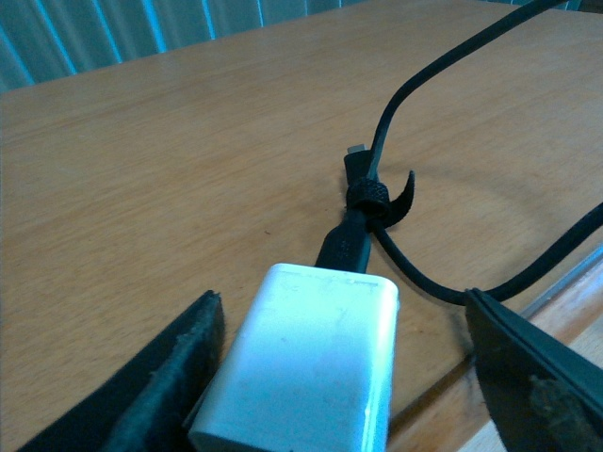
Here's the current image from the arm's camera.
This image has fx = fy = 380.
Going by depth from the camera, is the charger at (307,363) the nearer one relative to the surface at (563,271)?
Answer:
Yes
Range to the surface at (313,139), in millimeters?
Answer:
Roughly 224 mm
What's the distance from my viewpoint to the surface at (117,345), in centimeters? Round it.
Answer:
Roughly 12 cm
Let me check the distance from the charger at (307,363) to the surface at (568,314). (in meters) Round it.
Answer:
Roughly 0.09 m
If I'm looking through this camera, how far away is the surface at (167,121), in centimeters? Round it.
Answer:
Roughly 27 cm
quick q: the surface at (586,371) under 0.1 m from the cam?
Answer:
Yes
